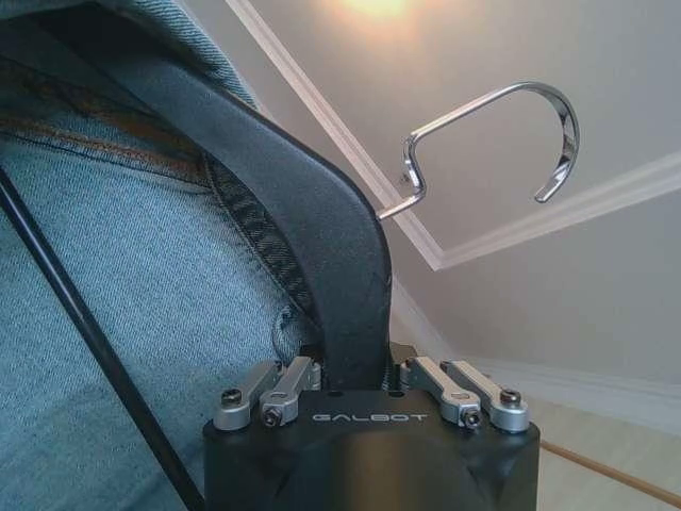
1. The spot at x=438, y=70 is how far from the camera?
Options: 4.44 meters | 2.10 meters
2.10 meters
2. Estimate the distance that separates the spot at x=590, y=238 and the spot at x=631, y=37.
Options: 0.80 meters | 0.44 meters
0.80 meters
3. Depth-wise, the spot at x=631, y=37 or the spot at x=408, y=332: which comes first?
Options: the spot at x=408, y=332 | the spot at x=631, y=37
the spot at x=631, y=37
